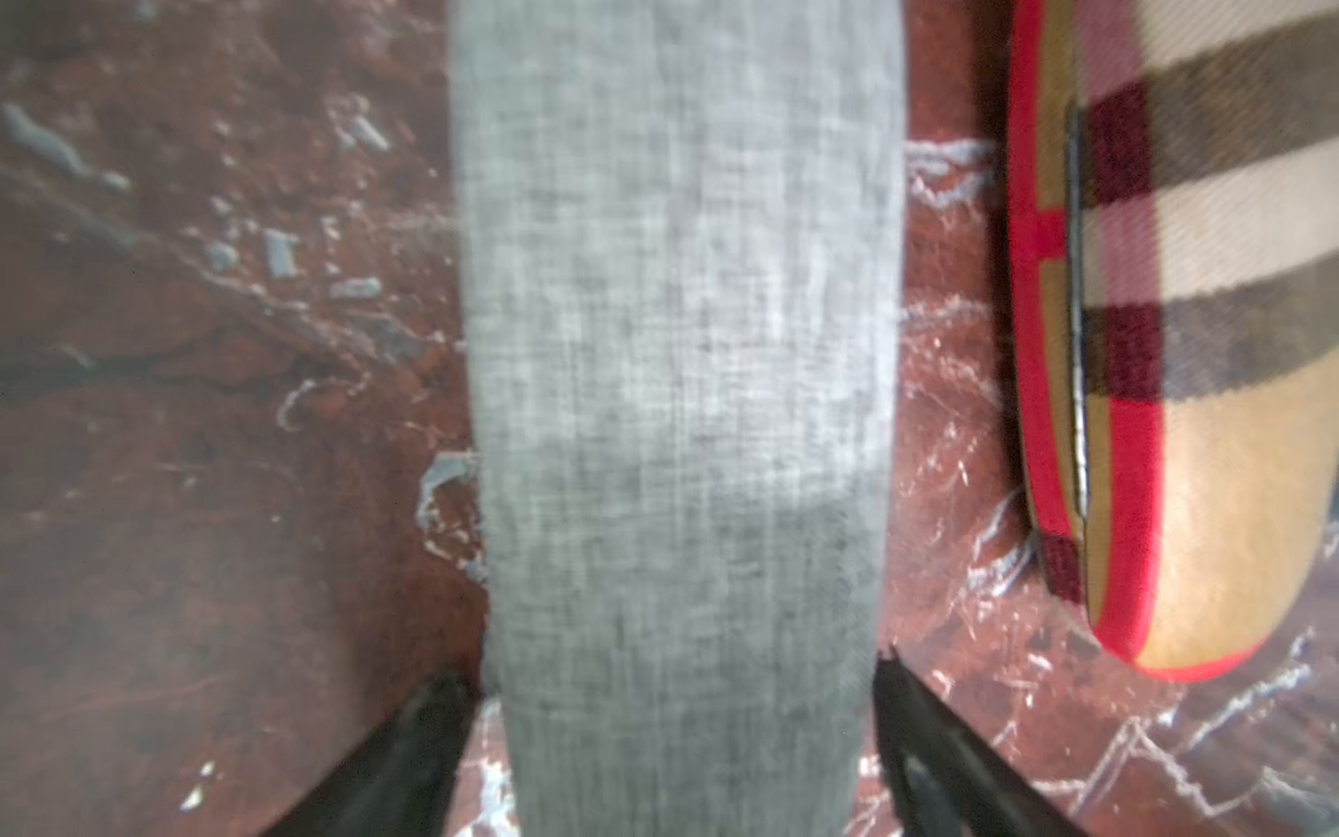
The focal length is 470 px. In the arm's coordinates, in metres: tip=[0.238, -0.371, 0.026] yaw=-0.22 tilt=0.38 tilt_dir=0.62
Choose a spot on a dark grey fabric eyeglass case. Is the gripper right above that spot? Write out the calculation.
Dark grey fabric eyeglass case: pixel (674, 363)
Spot straight below the gripper: (655, 642)
Offset right in the image: about -0.004 m
Offset up in the image: about 0.062 m
Image right, in the arm's axes = (cos(yaw), sin(yaw)) = (cos(-0.22), sin(-0.22)) = (0.976, -0.218)
Image up, in the arm's axes = (-sin(yaw), cos(yaw)) = (0.218, 0.976)
Move = offset right * image right + offset up * image up = -0.004 * (0.976, -0.218) + 0.062 * (0.218, 0.976) = (0.010, 0.061) m
Target = tip + move = (0.238, -0.371) + (0.010, 0.061) = (0.248, -0.310) m
Distance to move = sqrt(0.010^2 + 0.061^2) = 0.062 m
Lined up (within 0.02 m)? 0.062 >= 0.02, so no
